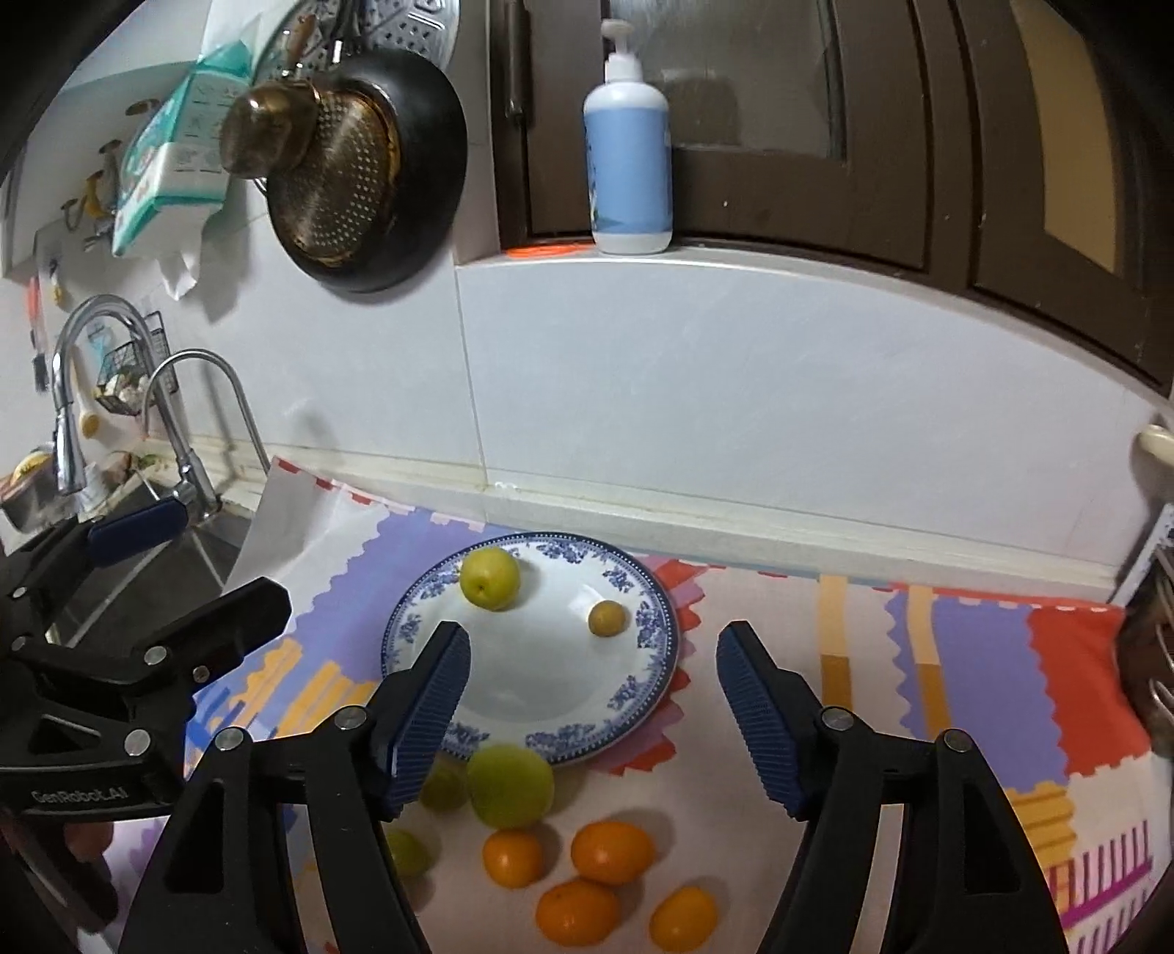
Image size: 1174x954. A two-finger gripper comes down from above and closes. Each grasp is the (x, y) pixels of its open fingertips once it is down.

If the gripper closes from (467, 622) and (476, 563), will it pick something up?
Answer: Yes

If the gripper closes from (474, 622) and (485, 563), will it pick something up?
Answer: Yes

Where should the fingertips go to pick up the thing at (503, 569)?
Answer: [[443, 584], [544, 595]]

